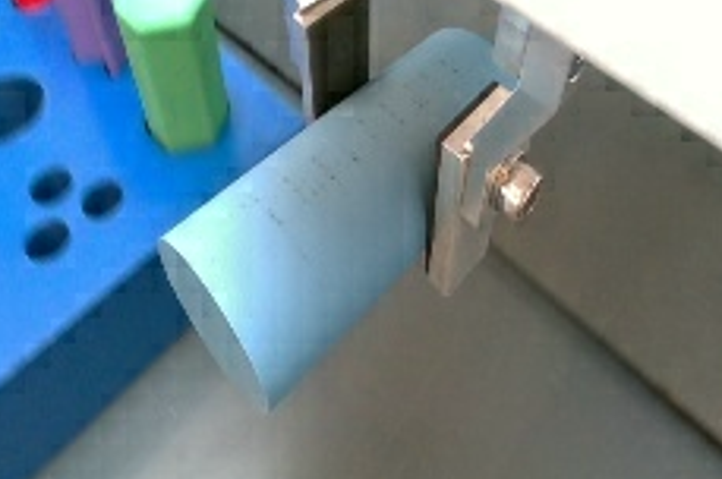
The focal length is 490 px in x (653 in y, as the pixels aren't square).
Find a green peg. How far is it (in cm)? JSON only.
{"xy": [174, 48], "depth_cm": 21.2}
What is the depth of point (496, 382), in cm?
24.8
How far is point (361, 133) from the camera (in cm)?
12.0
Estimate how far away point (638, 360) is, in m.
0.246
